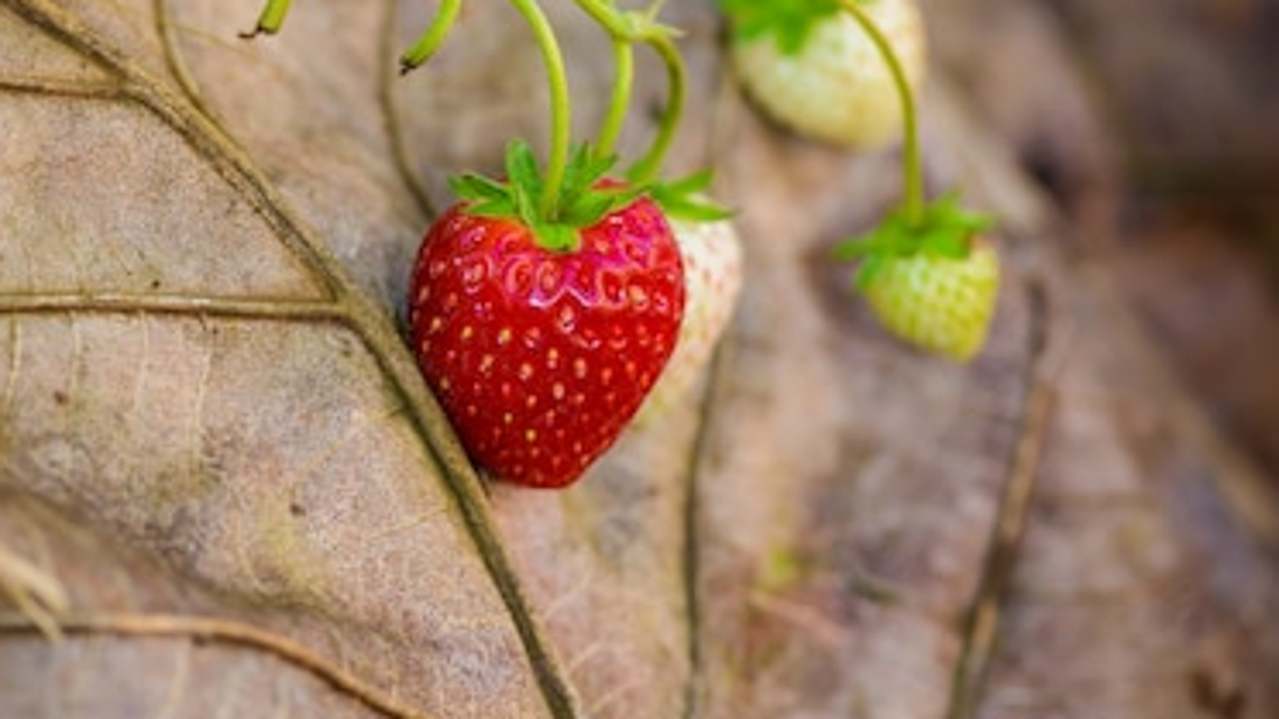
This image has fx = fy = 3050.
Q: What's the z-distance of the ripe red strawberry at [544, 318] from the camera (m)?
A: Approximately 0.265 metres
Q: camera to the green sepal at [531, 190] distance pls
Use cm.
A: Approximately 27.6 centimetres
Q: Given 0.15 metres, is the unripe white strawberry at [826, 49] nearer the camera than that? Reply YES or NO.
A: NO
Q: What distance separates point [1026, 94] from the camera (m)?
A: Approximately 0.411 metres
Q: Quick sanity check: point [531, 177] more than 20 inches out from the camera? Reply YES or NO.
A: NO
